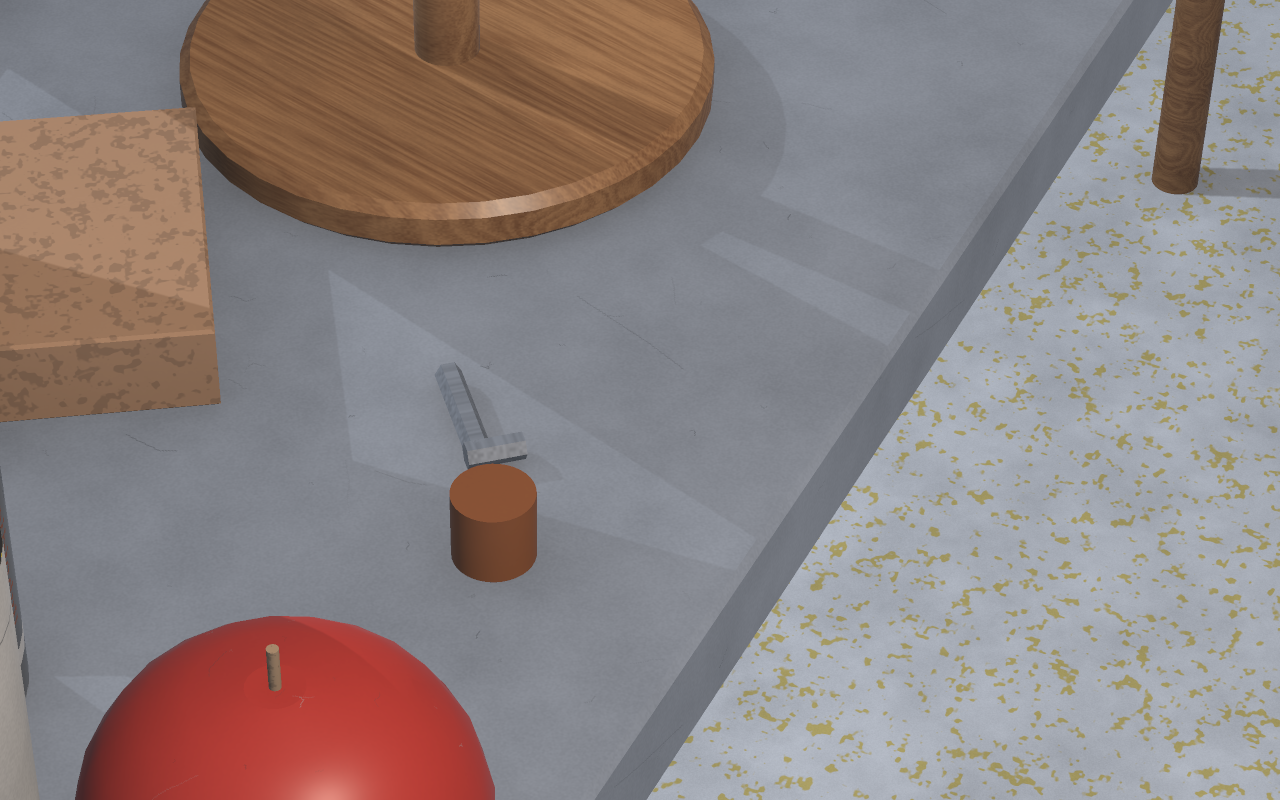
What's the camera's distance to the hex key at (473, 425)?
32.9 inches
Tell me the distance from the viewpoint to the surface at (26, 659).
30.2 inches
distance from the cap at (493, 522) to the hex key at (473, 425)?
2.0 inches
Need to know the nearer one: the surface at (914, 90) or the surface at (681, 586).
the surface at (681, 586)
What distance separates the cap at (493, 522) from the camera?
31.1 inches
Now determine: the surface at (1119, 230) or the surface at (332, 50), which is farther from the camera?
the surface at (1119, 230)
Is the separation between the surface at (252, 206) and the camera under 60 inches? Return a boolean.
true
